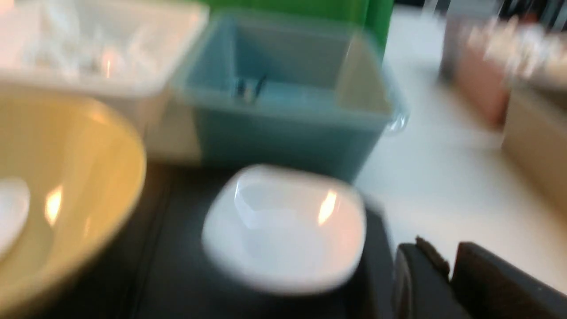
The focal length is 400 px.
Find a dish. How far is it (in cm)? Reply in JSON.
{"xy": [283, 228], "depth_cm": 36.7}
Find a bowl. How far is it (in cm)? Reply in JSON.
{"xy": [66, 186], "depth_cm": 33.3}
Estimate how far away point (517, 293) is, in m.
0.081
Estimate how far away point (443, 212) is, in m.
0.437
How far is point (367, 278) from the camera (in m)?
0.315
